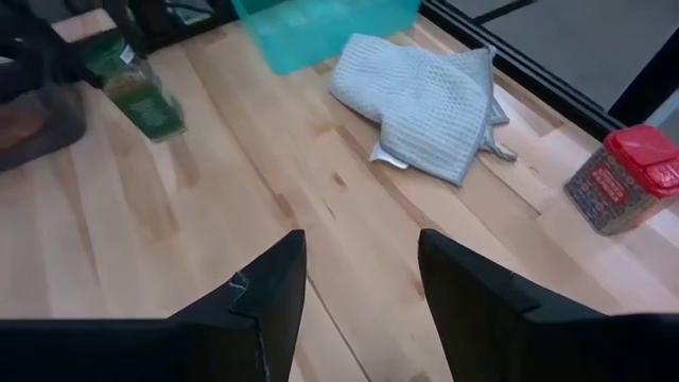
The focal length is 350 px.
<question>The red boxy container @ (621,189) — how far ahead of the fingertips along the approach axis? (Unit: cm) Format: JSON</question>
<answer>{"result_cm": 18.5}</answer>
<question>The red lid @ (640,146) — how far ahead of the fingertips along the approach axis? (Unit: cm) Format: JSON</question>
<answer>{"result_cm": 18.5}</answer>
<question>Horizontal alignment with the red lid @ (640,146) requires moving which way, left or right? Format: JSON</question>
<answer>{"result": "right"}</answer>
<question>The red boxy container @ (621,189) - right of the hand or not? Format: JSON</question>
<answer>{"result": true}</answer>
